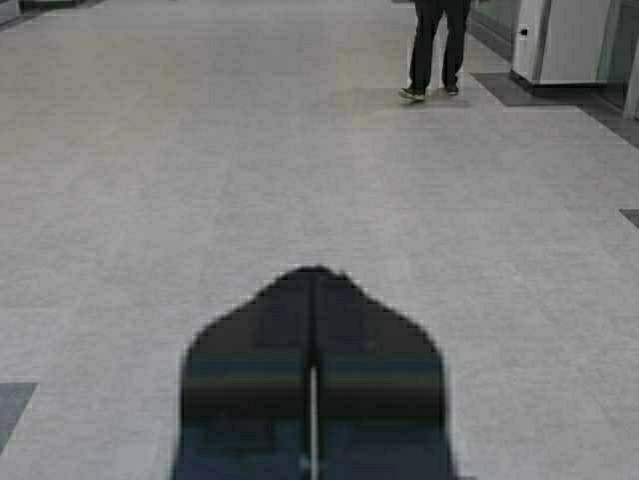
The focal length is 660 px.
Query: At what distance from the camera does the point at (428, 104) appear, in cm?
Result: Looks like 443.0 cm.
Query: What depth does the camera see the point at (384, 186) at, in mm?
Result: It's roughly 3150 mm from the lens.
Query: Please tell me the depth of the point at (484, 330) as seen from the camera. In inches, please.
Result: 81.7 in, roughly.
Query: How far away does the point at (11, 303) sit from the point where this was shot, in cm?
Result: That's 228.4 cm.
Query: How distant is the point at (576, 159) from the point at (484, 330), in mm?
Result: Roughly 1759 mm in a straight line.
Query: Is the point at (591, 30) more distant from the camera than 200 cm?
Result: yes
